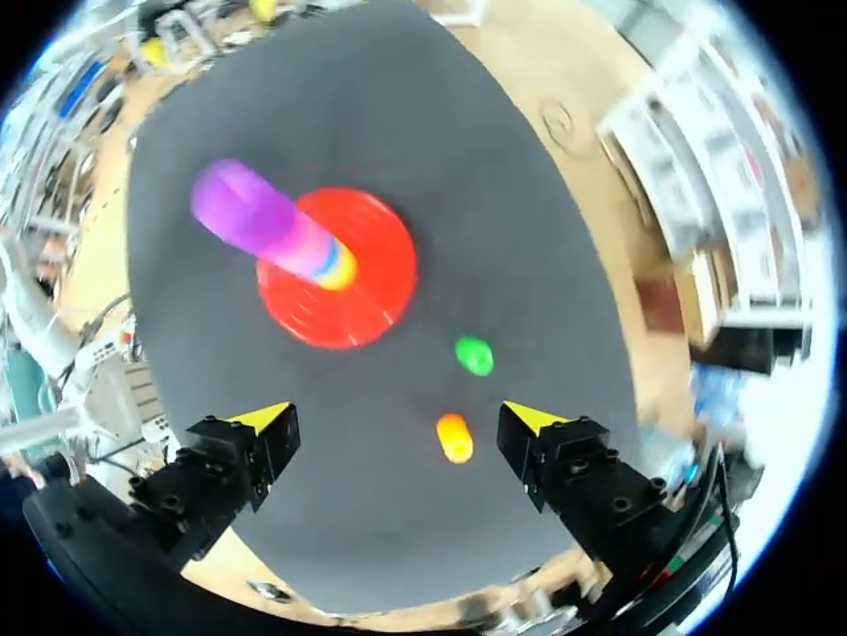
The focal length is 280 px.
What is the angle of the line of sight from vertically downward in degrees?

approximately 5°

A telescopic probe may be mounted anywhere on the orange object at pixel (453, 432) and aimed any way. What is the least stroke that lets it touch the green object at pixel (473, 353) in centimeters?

approximately 5.8cm

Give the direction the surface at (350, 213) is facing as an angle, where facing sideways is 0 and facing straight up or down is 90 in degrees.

approximately 87°

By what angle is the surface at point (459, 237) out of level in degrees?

approximately 0°

